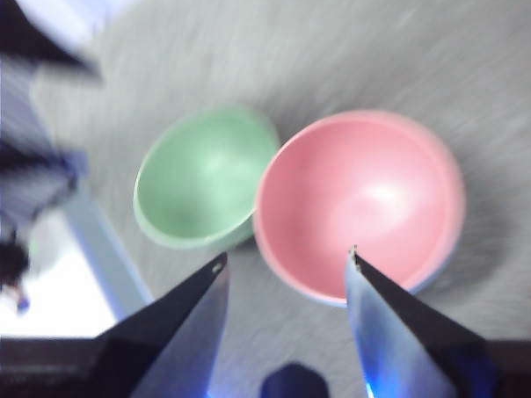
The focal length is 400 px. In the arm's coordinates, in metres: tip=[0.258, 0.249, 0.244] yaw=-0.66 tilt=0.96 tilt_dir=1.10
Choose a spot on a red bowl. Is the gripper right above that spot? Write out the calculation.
Red bowl: pixel (366, 178)
Going straight down, the gripper lands at: (358, 367)
Error right in the picture ~ 0.026 m
Error up in the picture ~ 0.156 m
Picture right, in the arm's axes = (cos(yaw), sin(yaw)) = (cos(-0.66), sin(-0.66)) = (0.790, -0.613)
Picture up, in the arm's axes = (-sin(yaw), cos(yaw)) = (0.613, 0.790)
Move = error right * picture right + error up * picture up = 0.026 * (0.790, -0.613) + 0.156 * (0.613, 0.790) = (0.116, 0.107) m
New position = tip + move = (0.258, 0.249) + (0.116, 0.107) = (0.374, 0.356) m
Length of the move = sqrt(0.116**2 + 0.107**2) = 0.158 m
Lined up (within 0.02 m)? 0.158 >= 0.02, so no
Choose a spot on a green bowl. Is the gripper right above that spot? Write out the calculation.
Green bowl: pixel (200, 173)
Going straight down, the gripper lands at: (358, 367)
Error right in the picture ~ -0.166 m
Error up in the picture ~ 0.213 m
Picture right, in the arm's axes = (cos(yaw), sin(yaw)) = (cos(-0.66), sin(-0.66)) = (0.790, -0.613)
Picture up, in the arm's axes = (-sin(yaw), cos(yaw)) = (0.613, 0.790)
Move = error right * picture right + error up * picture up = -0.166 * (0.790, -0.613) + 0.213 * (0.613, 0.790) = (-0.001, 0.270) m
New position = tip + move = (0.258, 0.249) + (-0.001, 0.270) = (0.257, 0.519) m
Length of the move = sqrt((-0.001)**2 + 0.270**2) = 0.270 m
Lined up (within 0.02 m)? 0.270 >= 0.02, so no
